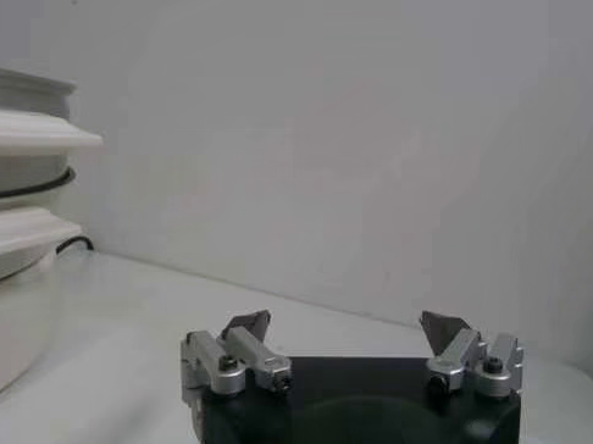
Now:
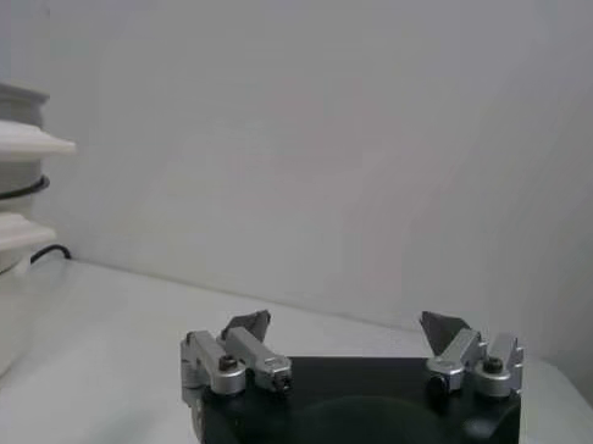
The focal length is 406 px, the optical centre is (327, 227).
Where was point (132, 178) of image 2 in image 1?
[152, 170]
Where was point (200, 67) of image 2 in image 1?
[222, 57]
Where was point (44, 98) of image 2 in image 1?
[71, 88]
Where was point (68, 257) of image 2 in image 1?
[91, 249]
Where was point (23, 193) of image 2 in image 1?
[48, 187]
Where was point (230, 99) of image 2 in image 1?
[252, 90]
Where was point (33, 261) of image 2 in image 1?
[59, 251]
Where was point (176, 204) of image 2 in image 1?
[196, 197]
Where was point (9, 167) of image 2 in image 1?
[31, 161]
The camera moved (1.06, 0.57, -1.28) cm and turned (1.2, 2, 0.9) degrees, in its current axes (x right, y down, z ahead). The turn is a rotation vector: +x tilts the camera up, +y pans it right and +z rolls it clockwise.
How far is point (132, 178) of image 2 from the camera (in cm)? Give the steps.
Same point in image 1: (152, 170)
Lens distortion: small
With the camera's turn undone = (152, 170) rotated by (-1.2, -2, -0.9) degrees = (135, 181)
Shift in x = 135 − 132 = 3 px, too small to triangulate
Estimated depth ≈ 54.5 cm
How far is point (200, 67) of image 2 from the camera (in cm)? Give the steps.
Same point in image 1: (222, 57)
Lens distortion: small
With the camera's turn undone = (222, 57) rotated by (-1.2, -2, -0.9) degrees = (205, 67)
Shift in x = 205 − 200 = 5 px, too small to triangulate
Estimated depth ≈ 51.0 cm
